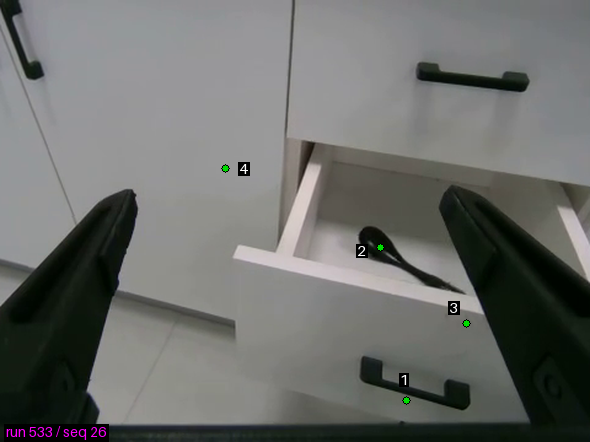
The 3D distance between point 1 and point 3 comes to 16.5 centimeters.
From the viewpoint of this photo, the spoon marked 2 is 57.2 centimeters away.
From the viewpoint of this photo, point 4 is 54.1 centimeters away.
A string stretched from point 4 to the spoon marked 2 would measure 24.0 centimeters.
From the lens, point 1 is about 45.0 centimeters away.
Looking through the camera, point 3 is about 33.3 centimeters away.
